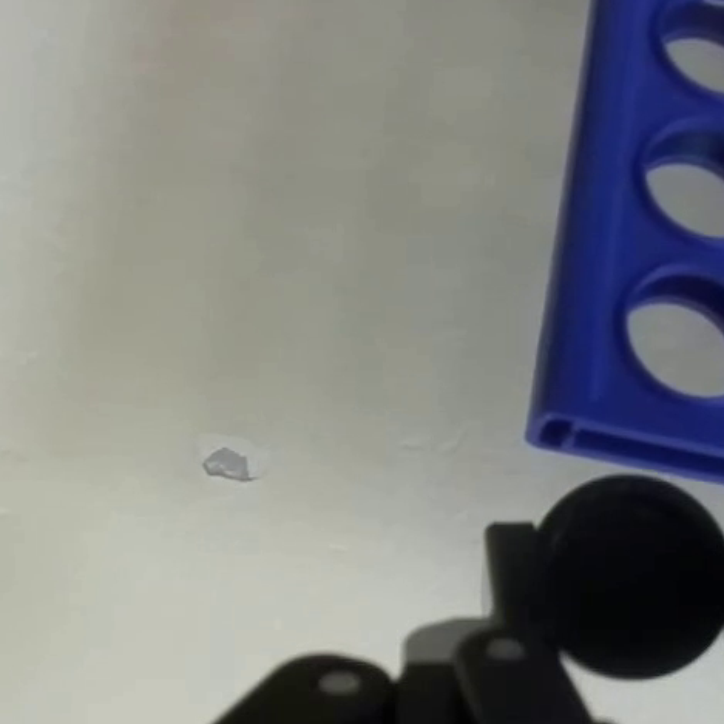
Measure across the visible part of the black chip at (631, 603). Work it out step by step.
Real span ≈ 3.0 cm
Endpoints: (627, 680), (638, 476)
Apparent span = sqrt((638 - 627)^2 + (680 - 476)^2) = 204 px
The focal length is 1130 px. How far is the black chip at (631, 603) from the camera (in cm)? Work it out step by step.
Depth = focal length * real span / apparent span = 1130 * 3.0 / 204 = 16.6 cm
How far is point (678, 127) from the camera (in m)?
0.21
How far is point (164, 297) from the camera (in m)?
0.32
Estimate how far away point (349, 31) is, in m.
0.36
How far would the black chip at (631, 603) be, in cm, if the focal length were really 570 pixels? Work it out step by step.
Depth = focal length * real span / apparent span = 570 * 3.0 / 204 = 8.4 cm
